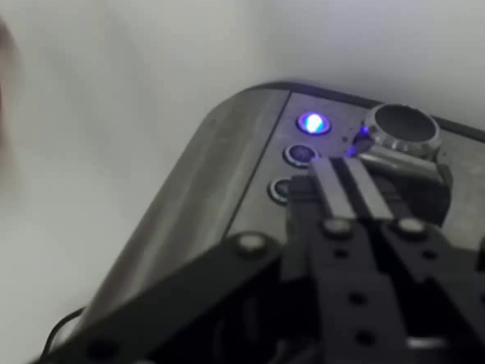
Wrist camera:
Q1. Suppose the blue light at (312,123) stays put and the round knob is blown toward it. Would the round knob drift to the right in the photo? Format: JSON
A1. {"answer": "no"}

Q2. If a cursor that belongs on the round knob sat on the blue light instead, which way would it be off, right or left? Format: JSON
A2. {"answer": "left"}

